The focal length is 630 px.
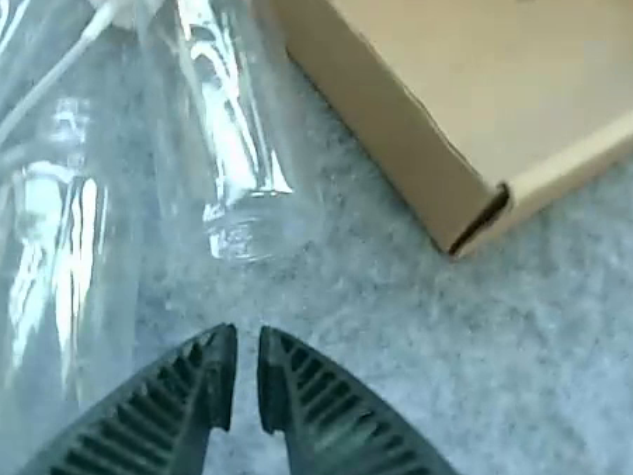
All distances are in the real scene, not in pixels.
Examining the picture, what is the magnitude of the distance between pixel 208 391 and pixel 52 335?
0.073 m

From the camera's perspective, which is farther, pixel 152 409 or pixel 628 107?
pixel 628 107

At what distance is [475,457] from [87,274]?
113mm

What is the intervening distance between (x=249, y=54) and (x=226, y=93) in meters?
0.015

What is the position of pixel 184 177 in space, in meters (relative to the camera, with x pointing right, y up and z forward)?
(-0.040, 0.018, 0.188)

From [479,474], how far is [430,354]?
32 millimetres

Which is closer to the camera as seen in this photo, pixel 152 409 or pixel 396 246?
pixel 152 409

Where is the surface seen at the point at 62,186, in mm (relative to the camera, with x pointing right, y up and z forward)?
(-74, 15, 181)

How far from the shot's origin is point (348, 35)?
174 millimetres

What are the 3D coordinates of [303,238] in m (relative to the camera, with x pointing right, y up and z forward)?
(-0.004, 0.000, 0.184)

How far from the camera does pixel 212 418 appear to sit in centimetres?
11.2

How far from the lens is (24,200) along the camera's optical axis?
6.98 inches

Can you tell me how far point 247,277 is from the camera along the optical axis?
0.582ft

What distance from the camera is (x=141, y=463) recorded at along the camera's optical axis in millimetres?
90

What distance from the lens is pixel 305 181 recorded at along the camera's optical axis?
0.633ft

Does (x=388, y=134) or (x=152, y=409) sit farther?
(x=388, y=134)

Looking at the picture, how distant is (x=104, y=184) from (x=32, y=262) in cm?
3.0

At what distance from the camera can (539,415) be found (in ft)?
0.571

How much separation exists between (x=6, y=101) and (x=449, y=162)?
0.440 feet

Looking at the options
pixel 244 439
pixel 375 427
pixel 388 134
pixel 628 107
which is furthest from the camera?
pixel 628 107

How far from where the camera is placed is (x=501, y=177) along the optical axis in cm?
20.2

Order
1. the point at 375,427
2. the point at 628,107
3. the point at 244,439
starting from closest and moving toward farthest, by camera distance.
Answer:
the point at 375,427 → the point at 244,439 → the point at 628,107

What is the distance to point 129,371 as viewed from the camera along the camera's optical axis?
0.162 meters
